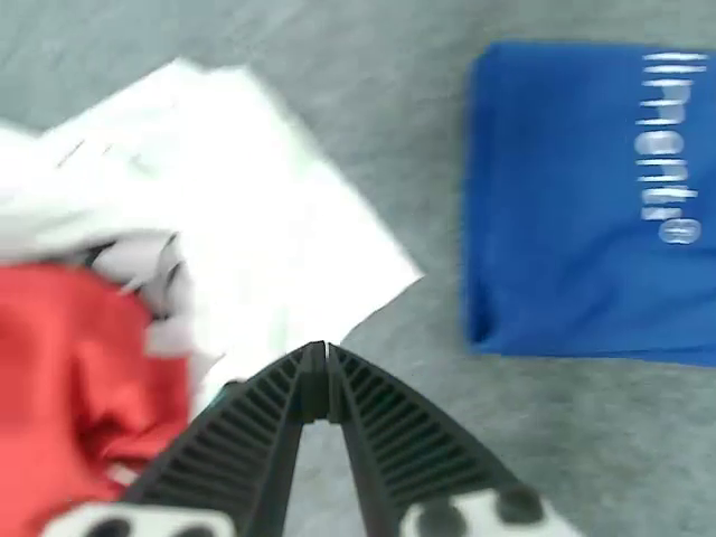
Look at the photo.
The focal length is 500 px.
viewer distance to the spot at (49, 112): 254mm.
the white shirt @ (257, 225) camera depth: 238mm.
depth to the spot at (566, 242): 242mm.
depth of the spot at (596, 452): 253mm.
